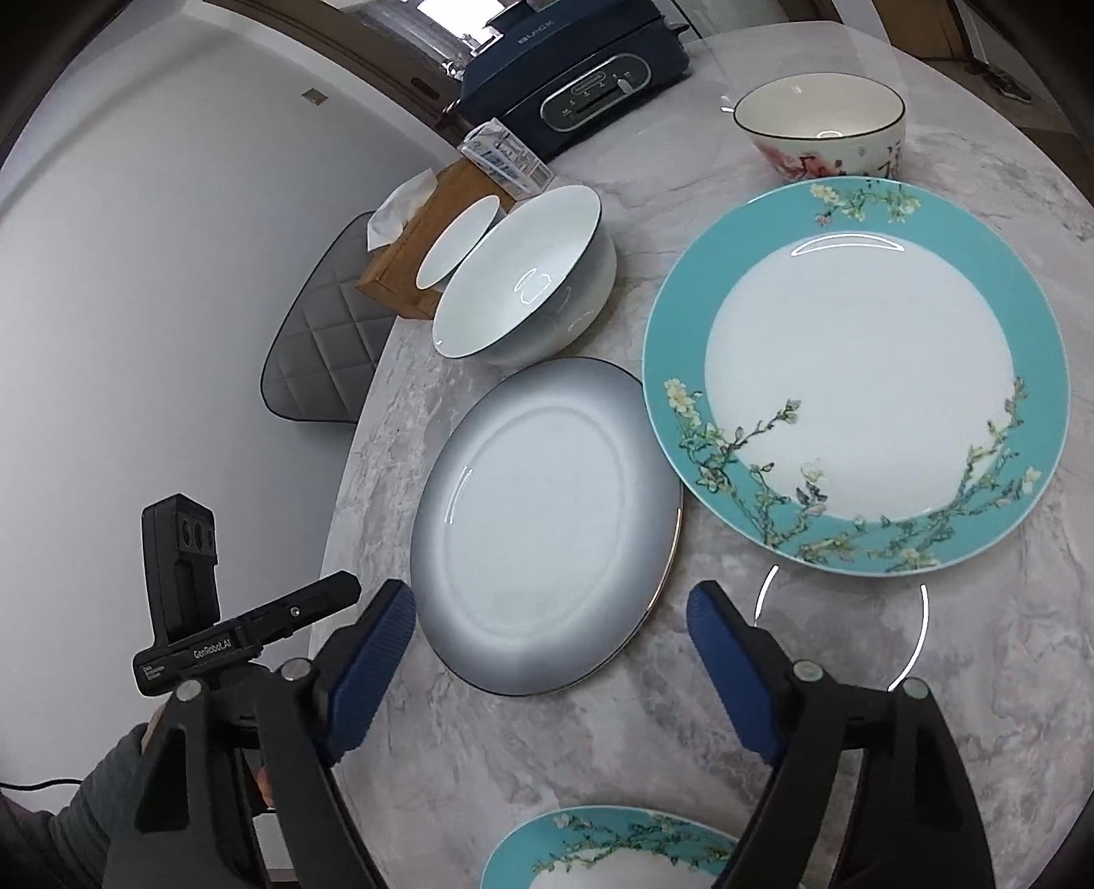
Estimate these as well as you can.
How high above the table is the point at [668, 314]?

Approximately 1.1 inches

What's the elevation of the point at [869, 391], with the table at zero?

Approximately 0.0 inches

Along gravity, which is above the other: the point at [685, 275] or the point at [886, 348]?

The point at [685, 275]

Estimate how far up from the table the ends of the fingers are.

Approximately 2.9 inches

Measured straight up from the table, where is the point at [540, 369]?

Approximately 0.6 inches

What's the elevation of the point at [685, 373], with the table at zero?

Approximately 0.7 inches

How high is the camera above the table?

Approximately 7.0 inches

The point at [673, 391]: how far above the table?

Approximately 1.0 inches

